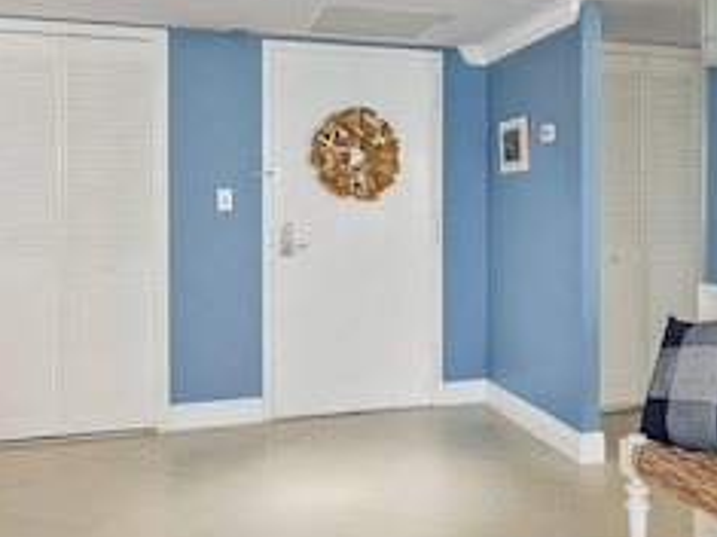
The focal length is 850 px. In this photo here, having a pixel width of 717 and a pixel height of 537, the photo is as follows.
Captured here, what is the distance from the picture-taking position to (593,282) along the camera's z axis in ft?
12.7

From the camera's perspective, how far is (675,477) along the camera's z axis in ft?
7.71

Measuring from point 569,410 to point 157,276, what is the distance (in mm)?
2276

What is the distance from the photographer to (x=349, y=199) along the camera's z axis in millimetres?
4941

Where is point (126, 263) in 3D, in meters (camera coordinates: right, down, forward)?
(-1.18, -0.04, 4.74)

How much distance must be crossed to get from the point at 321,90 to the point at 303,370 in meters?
1.59

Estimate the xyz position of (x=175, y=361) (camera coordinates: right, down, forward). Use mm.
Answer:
(-937, 483, 4814)

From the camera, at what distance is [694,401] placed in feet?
8.13

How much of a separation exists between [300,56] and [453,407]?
7.23 feet

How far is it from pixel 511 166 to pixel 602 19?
38.0 inches

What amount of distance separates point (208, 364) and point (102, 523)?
146 cm

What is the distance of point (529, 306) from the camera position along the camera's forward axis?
4496mm

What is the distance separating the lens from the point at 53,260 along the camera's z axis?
4648 mm

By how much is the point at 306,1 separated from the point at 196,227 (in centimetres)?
144

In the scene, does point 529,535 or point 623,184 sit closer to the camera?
point 529,535

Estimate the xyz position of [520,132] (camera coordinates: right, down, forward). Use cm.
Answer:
(90, -75, 456)

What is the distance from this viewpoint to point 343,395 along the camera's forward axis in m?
5.02

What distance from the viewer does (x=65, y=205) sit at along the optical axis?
4.64 meters

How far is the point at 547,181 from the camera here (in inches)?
166

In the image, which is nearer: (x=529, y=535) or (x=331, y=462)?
(x=529, y=535)
